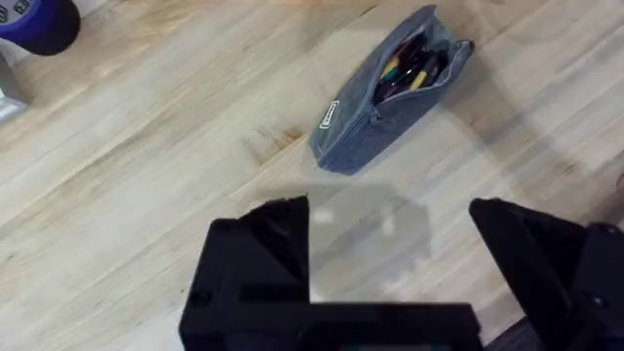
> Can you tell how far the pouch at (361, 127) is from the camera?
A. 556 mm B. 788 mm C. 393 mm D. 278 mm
C.
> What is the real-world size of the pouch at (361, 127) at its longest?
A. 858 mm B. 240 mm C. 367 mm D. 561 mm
B.
